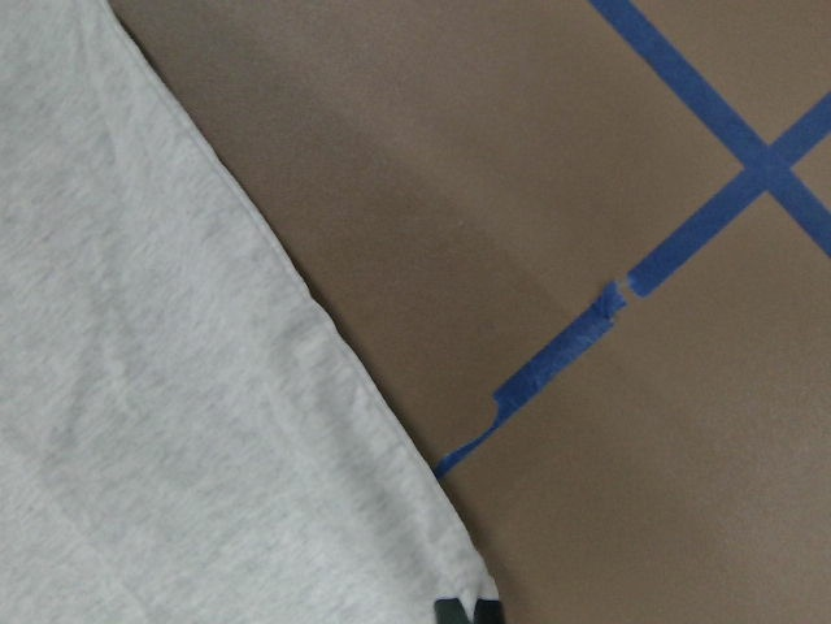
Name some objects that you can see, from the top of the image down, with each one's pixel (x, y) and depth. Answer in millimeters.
1. blue tape: [662, 42], 202 mm
2. blue tape: [814, 125], 198 mm
3. blue tape: [801, 204], 199 mm
4. blue tape: [596, 320], 204 mm
5. light gray cloth: [187, 436], 214 mm

